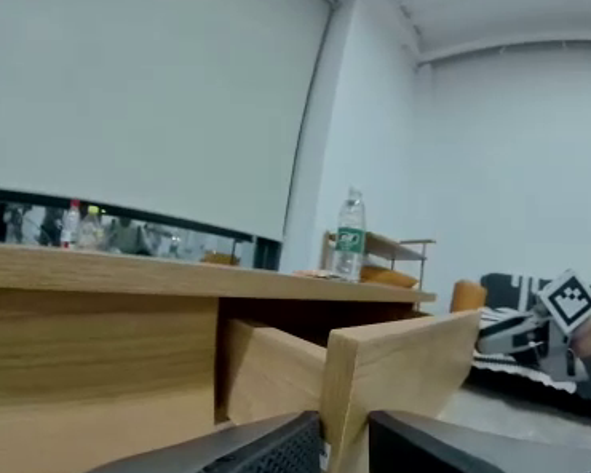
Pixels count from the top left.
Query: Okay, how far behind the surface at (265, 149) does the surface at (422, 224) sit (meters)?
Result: 0.5 m.
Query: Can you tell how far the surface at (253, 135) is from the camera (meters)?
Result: 1.2 m.
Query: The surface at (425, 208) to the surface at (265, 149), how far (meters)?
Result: 1.3 m.
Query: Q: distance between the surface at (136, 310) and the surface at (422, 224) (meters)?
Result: 2.0 m.
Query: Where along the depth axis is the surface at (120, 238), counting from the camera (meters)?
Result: 2.2 m.
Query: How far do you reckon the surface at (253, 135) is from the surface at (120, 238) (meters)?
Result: 1.8 m.
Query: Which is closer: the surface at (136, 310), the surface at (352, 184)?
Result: The surface at (136, 310).
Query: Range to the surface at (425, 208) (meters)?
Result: 1.8 m.
